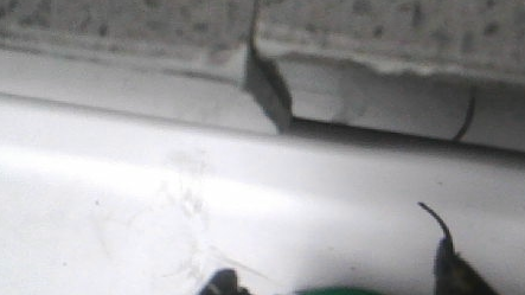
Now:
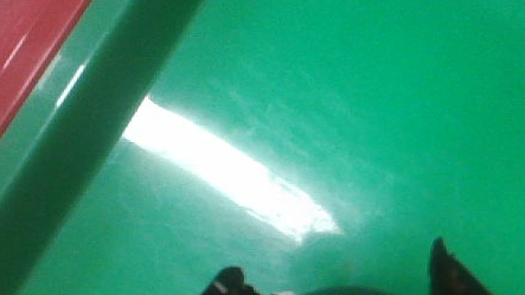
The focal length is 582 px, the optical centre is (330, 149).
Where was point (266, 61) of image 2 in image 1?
out of view
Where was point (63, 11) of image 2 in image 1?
out of view
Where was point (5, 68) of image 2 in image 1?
out of view
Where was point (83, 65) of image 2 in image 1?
out of view
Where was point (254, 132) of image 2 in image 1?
out of view
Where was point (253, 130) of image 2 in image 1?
out of view
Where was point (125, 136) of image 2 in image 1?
out of view
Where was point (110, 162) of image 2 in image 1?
out of view
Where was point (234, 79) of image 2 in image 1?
out of view
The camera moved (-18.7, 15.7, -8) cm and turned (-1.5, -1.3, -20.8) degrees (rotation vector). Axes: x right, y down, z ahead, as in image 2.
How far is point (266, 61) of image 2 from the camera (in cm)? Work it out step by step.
Same point in image 1: out of view, so can't triangulate
Depth by eye ≈ 23.8 cm
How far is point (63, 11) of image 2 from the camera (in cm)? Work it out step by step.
Same point in image 1: out of view, so can't triangulate
Depth by eye ≈ 22.0 cm
